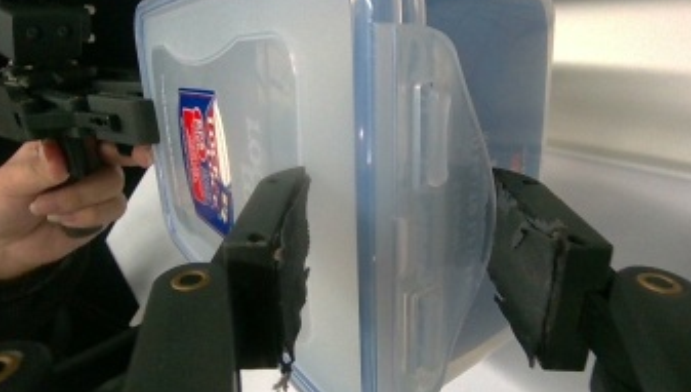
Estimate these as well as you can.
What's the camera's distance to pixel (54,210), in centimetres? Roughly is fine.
30 centimeters
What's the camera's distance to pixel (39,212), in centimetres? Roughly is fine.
30 centimeters
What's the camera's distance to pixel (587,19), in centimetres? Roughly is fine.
22 centimeters
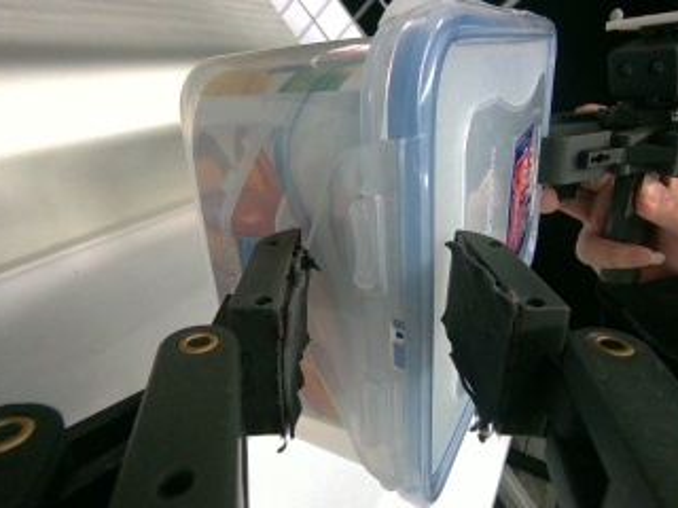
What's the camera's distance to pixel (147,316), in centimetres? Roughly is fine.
19 centimeters
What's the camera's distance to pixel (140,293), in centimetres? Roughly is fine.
19 centimeters
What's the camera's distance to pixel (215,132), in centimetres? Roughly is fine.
12 centimeters
